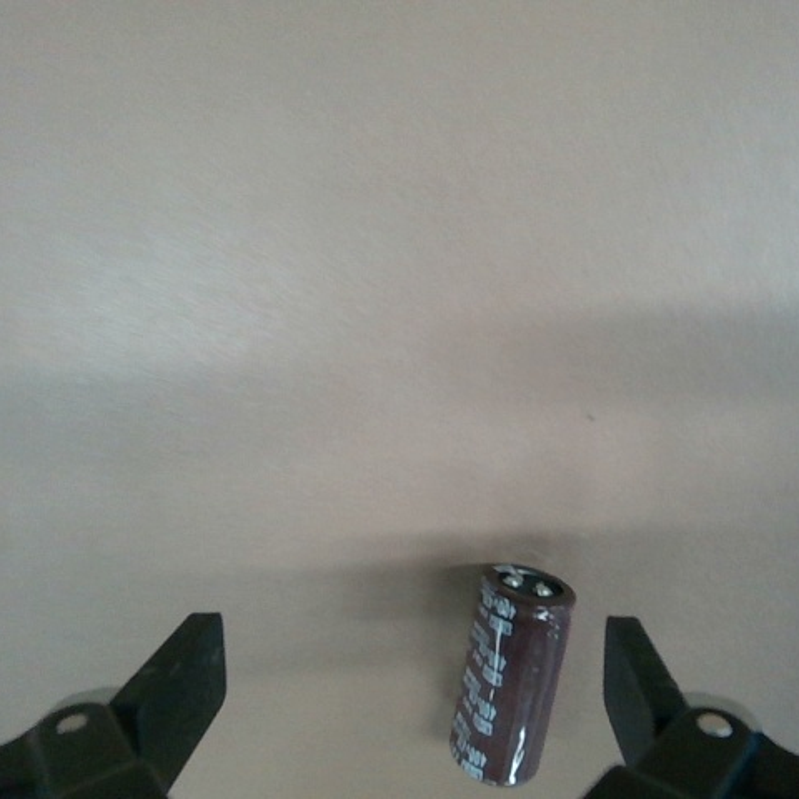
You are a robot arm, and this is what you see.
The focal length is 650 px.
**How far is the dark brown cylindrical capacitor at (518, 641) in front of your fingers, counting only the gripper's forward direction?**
roughly 3 cm

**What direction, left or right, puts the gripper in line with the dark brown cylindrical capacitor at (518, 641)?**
right

